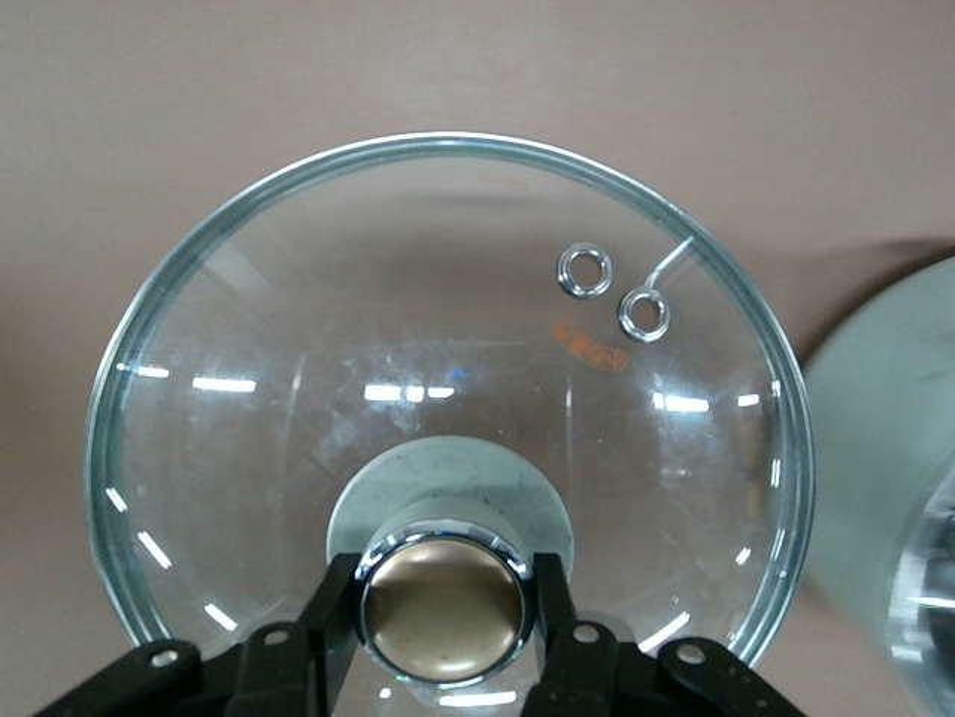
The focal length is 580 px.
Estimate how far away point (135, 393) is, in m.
0.19
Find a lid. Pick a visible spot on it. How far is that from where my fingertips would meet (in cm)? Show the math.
Where the fingertips would meet: at (445, 583), depth ≈ 16.4 cm
Lid: at (475, 290), depth ≈ 27.8 cm
Ahead = object depth - fingertip depth = 27.8 - 16.4 = 11.4 cm
Right of the fingertips ≈ 0.7 cm
Down from the fingertips ≈ -9.8 cm
Straight-line distance = √(ahead² + right² + down²) = √(11.4² + 0.7² + (-9.8)²) = 15.0 cm
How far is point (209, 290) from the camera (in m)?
0.20
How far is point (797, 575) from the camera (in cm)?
20.0
